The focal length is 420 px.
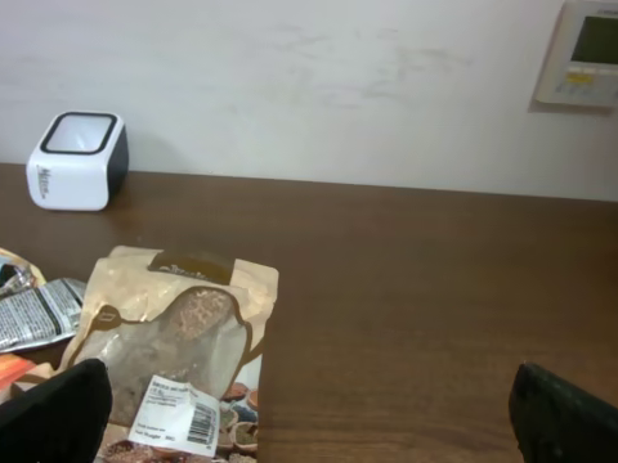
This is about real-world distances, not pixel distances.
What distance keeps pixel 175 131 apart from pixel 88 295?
341mm

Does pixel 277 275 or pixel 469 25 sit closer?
pixel 277 275

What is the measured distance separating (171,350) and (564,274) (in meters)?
0.41

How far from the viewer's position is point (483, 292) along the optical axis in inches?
16.40

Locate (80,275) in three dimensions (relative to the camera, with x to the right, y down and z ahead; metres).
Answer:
(-0.217, 0.042, 0.394)

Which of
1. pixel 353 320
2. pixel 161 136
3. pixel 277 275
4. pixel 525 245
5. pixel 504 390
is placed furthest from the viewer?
pixel 161 136

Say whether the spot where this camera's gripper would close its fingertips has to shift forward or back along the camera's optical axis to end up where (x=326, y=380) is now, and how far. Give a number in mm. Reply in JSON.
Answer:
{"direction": "forward", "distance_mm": 212}

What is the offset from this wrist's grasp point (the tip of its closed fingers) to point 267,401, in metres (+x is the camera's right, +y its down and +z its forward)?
(-0.029, 0.083, 0.192)

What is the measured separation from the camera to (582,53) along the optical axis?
0.56 m

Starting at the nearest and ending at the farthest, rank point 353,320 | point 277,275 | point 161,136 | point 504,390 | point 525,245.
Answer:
point 504,390 → point 353,320 → point 277,275 → point 525,245 → point 161,136

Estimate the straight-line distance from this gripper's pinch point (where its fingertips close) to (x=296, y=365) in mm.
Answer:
231

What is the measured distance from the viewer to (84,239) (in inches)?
17.66

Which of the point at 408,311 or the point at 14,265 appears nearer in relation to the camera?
the point at 14,265

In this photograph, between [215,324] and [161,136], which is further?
[161,136]

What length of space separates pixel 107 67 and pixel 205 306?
1.339 feet

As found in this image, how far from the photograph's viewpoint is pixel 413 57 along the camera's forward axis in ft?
1.82

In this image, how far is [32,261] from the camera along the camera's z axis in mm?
407

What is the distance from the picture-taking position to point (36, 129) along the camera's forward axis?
593 millimetres

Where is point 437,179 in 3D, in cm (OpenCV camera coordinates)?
(19.8, -8.1, 64.5)

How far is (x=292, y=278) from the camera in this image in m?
0.41

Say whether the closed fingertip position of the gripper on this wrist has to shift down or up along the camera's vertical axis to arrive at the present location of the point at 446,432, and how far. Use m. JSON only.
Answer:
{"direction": "down", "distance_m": 0.099}

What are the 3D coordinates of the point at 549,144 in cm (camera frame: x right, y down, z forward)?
(36.0, -13.0, 62.0)

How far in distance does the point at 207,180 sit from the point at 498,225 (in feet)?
1.34

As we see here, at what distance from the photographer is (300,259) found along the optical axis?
0.45 meters

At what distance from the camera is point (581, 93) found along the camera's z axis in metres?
0.58

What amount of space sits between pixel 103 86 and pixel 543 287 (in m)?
0.60

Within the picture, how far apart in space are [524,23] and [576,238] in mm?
289
